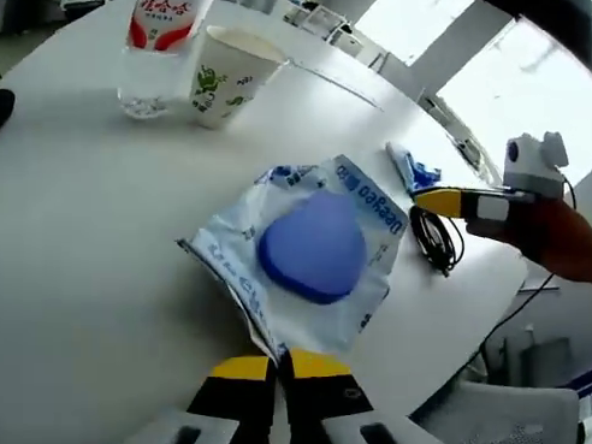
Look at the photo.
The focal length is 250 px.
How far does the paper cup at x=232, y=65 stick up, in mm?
81 mm

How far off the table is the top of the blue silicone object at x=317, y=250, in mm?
22 mm

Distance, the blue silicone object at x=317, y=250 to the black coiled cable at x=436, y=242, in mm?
251 mm

